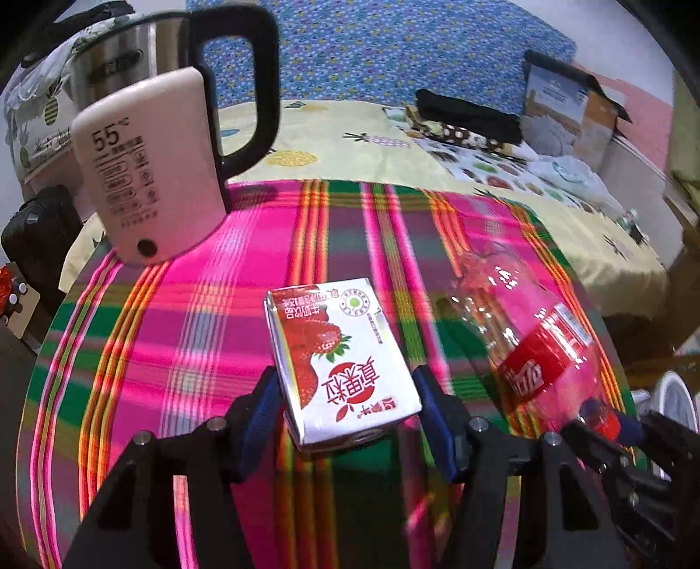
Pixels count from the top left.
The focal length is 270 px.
- the surface at 513,149 vs the surface at 448,265, which is further away
- The surface at 513,149.
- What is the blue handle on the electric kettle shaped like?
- The handle is black, a loop
- Is the surface at 274,505 further away from the camera than the surface at 244,206? True or false?
- False.
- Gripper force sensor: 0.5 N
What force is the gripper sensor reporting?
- The gripper force sensor reads 0.5 N.
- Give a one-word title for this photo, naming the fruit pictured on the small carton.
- Strawberry
- i need the depth for the surface at 404,128
- Approx. 82.1 centimetres.
- Where along the depth axis is the bottle located at 534,342, counting from the camera?
- Approx. 11.5 centimetres.
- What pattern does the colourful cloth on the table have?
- Plaid
